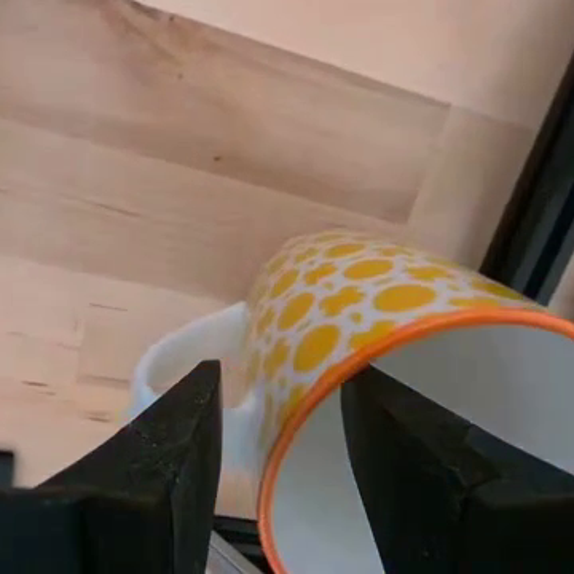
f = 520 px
to reach the orange-rimmed white mug do the jaws go right?
Yep.

To line the tool tip up with the orange-rimmed white mug, do you move up or down in the image?
Up.

